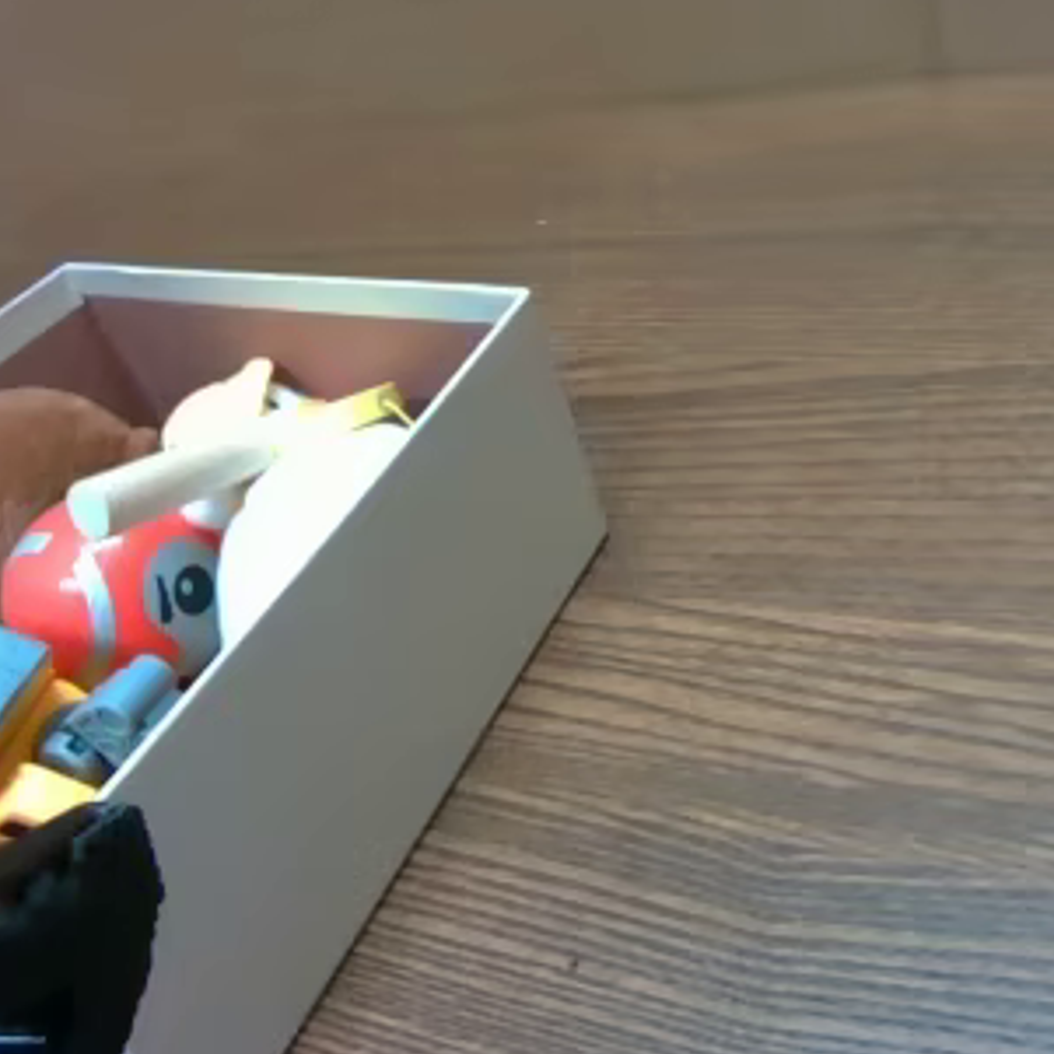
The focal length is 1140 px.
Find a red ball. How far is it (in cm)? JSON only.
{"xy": [110, 600], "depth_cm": 28.7}
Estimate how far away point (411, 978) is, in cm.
26.2
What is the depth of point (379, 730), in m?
0.268
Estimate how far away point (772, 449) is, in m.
0.383
